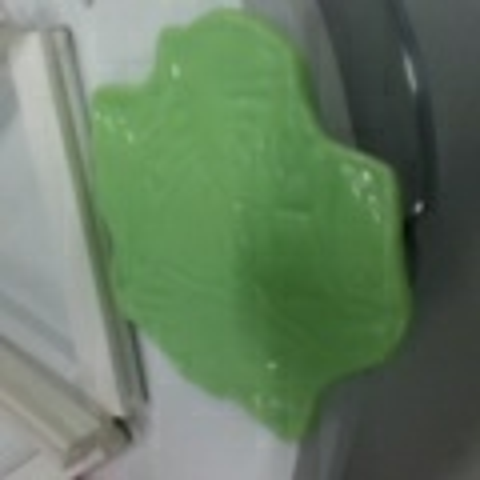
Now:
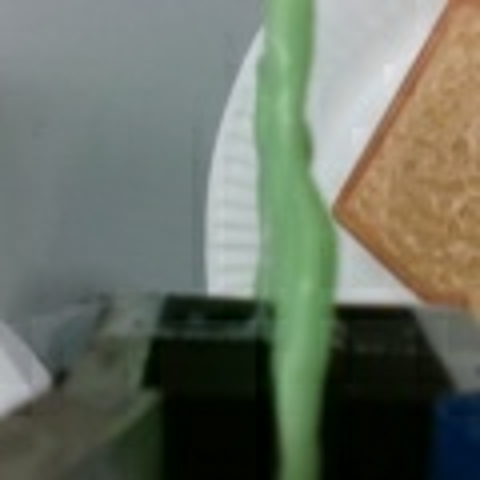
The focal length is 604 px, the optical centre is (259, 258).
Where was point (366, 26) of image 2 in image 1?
out of view
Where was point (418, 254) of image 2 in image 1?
out of view
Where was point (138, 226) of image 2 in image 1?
out of view
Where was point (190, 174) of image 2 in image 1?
out of view
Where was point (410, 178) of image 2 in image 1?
out of view
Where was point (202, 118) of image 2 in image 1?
out of view
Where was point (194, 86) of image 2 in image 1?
out of view
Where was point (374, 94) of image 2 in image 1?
out of view
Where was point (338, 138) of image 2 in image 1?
out of view
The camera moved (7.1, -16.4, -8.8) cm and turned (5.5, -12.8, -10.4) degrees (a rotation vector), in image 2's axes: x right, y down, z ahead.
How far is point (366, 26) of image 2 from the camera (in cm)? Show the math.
In image 1: out of view, so can't triangulate
Depth ≈ 20.1 cm
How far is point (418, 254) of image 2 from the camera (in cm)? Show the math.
In image 1: out of view, so can't triangulate
Depth ≈ 18.4 cm
